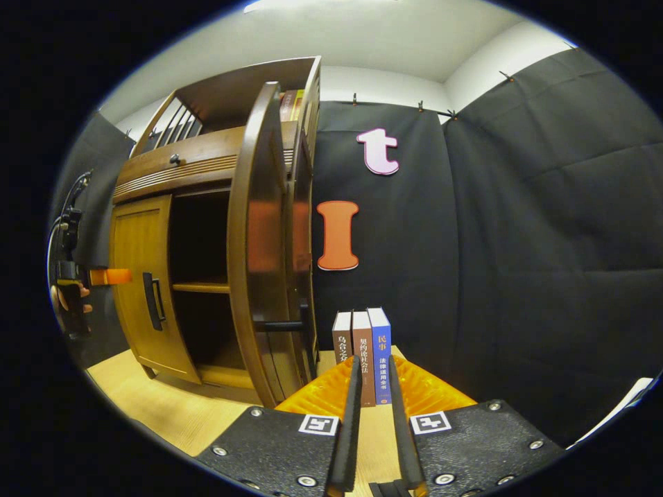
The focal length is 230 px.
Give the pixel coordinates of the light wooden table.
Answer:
(149, 407)

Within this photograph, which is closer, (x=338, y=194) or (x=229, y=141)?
(x=229, y=141)

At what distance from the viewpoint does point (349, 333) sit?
44.6 centimetres

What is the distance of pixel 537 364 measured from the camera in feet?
1.31

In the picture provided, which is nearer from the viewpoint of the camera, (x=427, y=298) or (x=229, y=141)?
(x=229, y=141)

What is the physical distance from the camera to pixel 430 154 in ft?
3.21

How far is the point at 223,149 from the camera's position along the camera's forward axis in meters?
0.41

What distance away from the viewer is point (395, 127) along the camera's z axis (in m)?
1.01

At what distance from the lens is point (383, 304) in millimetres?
947

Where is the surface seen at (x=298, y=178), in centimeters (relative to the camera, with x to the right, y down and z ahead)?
(-7.9, -18.0, 48.2)

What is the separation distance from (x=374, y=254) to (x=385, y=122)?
823 millimetres

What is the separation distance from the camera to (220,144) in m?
0.41

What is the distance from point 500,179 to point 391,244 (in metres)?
0.58

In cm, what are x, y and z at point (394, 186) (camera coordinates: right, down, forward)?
(29.0, -33.2, 97.7)

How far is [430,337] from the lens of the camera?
2.987 feet

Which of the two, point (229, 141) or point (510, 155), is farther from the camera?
point (510, 155)

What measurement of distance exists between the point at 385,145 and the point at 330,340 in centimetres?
111.4

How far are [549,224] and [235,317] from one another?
833 mm
